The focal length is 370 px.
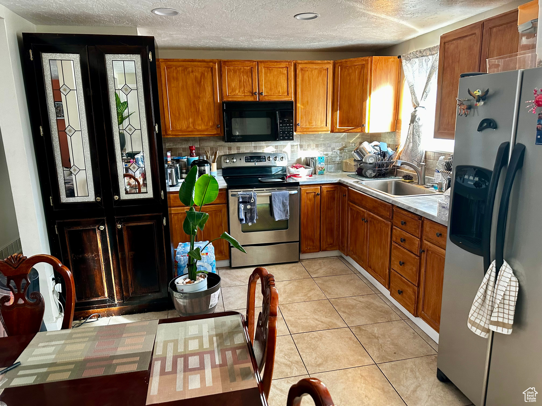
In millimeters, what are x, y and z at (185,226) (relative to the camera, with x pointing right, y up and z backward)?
(-646, -175, -2766)

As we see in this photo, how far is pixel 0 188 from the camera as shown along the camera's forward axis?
10.8 feet

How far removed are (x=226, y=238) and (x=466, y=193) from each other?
62.7 inches

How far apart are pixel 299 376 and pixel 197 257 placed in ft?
3.50

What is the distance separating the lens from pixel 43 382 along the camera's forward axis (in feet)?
3.76

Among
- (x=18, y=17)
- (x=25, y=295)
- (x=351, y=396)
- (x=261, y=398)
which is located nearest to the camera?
(x=261, y=398)

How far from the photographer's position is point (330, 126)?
4.23 metres

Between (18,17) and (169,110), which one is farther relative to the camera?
(169,110)

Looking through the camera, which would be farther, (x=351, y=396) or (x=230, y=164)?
(x=230, y=164)

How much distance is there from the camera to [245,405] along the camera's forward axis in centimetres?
103

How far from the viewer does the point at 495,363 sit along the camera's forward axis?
5.69 feet

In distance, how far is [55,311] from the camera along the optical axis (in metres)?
2.84

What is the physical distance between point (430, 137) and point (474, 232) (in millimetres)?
2025

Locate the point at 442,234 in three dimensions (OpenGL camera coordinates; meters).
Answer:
(1.09, -0.20, -2.33)

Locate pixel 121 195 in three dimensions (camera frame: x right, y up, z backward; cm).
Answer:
(-117, 6, -286)

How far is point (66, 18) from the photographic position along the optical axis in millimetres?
2658

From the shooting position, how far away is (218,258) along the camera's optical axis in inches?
156

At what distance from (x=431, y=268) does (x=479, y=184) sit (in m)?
0.89

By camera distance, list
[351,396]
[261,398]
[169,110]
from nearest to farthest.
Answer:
[261,398] → [351,396] → [169,110]

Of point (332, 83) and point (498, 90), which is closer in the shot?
point (498, 90)

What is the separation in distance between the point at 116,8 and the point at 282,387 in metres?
2.67

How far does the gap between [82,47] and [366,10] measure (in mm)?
2037

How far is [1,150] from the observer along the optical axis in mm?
3318
